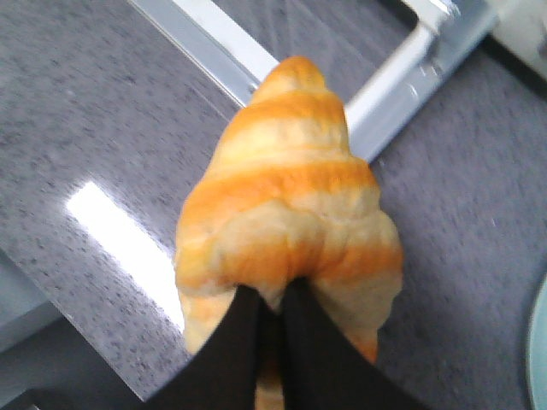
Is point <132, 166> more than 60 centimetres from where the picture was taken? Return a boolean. false
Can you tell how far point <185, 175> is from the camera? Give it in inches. 12.1 inches, roughly.
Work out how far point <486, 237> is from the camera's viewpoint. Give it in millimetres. 297 millimetres or so.
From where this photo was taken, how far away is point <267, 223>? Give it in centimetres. 10.3 centimetres or so.
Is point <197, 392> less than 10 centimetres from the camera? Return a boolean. true
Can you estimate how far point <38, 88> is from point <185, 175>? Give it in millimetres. Close to 127 millimetres.
